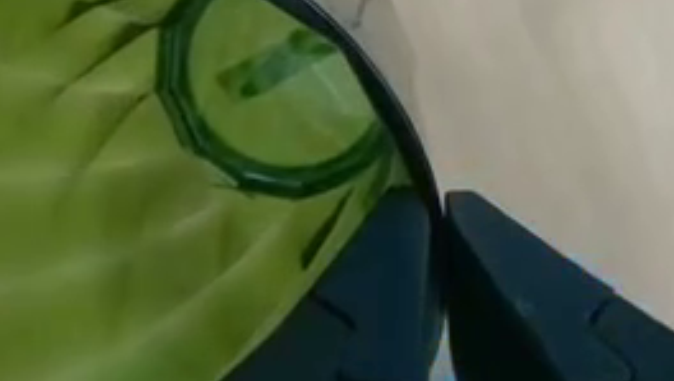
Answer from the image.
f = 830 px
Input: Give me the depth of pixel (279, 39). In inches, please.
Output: 6.6 in
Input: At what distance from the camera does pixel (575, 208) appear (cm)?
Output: 28.1 cm
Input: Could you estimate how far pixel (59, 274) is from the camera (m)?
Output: 0.147 m
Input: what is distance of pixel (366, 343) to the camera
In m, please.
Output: 0.068 m
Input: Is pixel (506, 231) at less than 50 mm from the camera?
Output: No
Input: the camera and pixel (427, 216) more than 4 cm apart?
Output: Yes
